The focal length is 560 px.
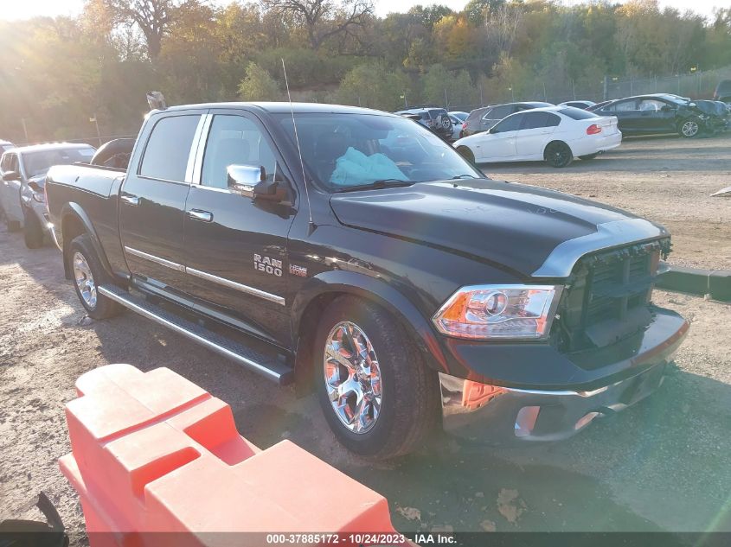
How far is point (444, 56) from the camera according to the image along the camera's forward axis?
6519 cm

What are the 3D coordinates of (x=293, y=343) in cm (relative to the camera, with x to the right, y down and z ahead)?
(-41, 40, 319)

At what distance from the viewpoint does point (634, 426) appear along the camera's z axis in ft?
10.4

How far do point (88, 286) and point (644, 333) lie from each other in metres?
5.06

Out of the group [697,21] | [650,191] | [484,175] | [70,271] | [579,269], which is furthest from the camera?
[697,21]

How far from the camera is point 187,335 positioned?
12.6 feet

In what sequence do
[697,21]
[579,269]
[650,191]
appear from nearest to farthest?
[579,269]
[650,191]
[697,21]

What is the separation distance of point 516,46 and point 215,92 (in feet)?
127

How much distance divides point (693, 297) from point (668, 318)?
228 cm

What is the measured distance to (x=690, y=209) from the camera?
324 inches

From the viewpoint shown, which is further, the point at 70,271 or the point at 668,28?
the point at 668,28

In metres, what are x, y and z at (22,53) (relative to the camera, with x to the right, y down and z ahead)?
(-22.36, -14.40, 36.31)

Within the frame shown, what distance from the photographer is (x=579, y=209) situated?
9.61 feet

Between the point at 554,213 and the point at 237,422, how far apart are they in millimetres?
2284

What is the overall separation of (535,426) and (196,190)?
268cm

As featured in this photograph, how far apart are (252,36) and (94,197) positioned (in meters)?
50.8

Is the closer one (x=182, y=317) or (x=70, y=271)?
(x=182, y=317)

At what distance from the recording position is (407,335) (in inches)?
102

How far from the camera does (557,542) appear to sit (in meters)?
2.36

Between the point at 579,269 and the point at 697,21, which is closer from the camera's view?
the point at 579,269

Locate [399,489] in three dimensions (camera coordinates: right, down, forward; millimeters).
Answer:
(169, 1083, 2785)

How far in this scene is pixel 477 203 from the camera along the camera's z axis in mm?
2928

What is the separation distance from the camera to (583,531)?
241 centimetres
